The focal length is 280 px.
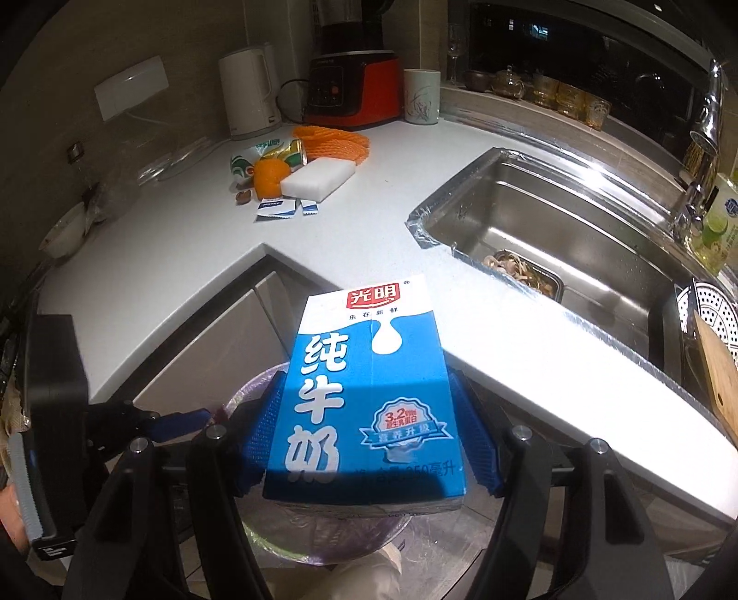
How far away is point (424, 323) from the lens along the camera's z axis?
0.381 ft

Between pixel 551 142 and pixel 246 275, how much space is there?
66.7 centimetres

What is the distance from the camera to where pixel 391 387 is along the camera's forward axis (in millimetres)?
96

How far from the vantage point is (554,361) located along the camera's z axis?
0.19m

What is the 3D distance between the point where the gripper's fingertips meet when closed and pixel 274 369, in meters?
0.27

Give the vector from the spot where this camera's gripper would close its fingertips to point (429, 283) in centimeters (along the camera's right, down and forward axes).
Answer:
(5.2, -5.4, 11.5)

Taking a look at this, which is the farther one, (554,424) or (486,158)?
(486,158)

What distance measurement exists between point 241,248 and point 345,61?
0.47 metres

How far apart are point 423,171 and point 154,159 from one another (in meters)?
0.69

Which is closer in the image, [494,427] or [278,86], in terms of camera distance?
[494,427]

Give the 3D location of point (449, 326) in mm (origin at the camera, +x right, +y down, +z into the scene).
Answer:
(64, 18, 216)

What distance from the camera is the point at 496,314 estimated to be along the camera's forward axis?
22.0cm

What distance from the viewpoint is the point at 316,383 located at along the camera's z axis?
4.07 inches

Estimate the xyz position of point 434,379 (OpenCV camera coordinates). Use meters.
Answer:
(0.023, 0.027, 0.096)

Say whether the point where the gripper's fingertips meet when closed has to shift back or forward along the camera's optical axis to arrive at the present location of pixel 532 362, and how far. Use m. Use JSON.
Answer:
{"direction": "forward", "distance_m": 0.061}

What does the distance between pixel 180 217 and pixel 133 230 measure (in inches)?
4.97

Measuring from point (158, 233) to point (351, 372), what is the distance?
1.366 feet

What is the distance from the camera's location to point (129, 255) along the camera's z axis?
0.32 m

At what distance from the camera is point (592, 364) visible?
0.592 ft

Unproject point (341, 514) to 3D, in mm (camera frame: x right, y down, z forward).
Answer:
(-9, 72, 78)

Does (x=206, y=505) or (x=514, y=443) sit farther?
(x=514, y=443)

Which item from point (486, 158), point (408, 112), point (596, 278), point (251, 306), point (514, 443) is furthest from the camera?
point (408, 112)

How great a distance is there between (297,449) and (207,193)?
0.47 meters

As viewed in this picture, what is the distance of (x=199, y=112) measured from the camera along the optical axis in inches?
21.81

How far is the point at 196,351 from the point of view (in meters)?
0.29

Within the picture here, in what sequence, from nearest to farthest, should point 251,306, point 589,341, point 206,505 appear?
point 206,505 < point 589,341 < point 251,306

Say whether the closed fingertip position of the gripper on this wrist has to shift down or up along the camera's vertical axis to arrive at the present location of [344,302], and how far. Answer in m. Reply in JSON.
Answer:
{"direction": "up", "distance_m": 0.037}
